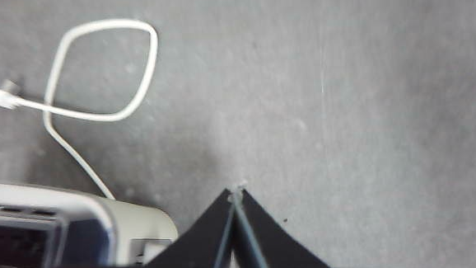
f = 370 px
<question>The gripper needs to line up with the toaster seen at (63, 228); what side-to-side move does that take?
a. left 0.146 m b. right 0.146 m</question>
<answer>a.</answer>
<question>Please tell me how far I should go up or down in the gripper's own frame to center on the toaster seen at (63, 228).
a. up 0.118 m b. down 0.118 m</question>
<answer>b.</answer>
<question>gripper pushed 0.2 m where it points... still short of the toaster seen at (63, 228)?
a. No b. Yes</question>
<answer>a.</answer>
